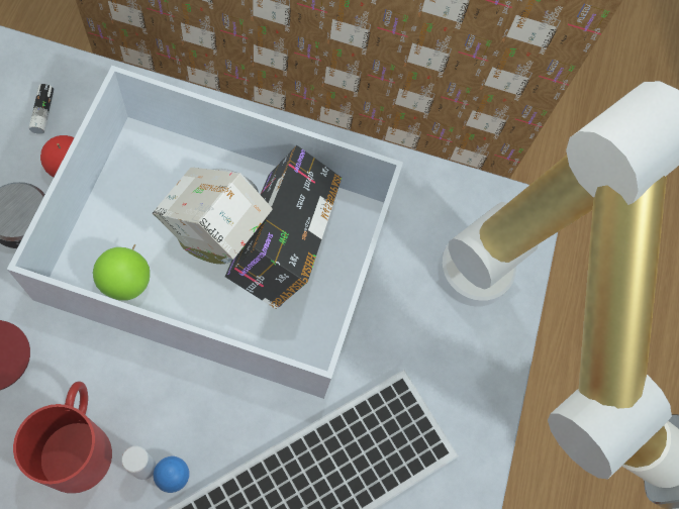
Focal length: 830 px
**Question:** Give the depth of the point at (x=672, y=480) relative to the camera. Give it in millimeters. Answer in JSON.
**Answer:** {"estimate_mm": 854}

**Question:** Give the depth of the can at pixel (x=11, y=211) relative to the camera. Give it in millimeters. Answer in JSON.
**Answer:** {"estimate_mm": 1088}

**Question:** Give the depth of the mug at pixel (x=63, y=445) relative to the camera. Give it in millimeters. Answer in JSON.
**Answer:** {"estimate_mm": 1019}

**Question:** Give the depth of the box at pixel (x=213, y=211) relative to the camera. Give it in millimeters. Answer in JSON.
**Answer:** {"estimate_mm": 933}

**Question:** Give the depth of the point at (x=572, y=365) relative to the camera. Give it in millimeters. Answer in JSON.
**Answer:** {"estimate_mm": 1945}

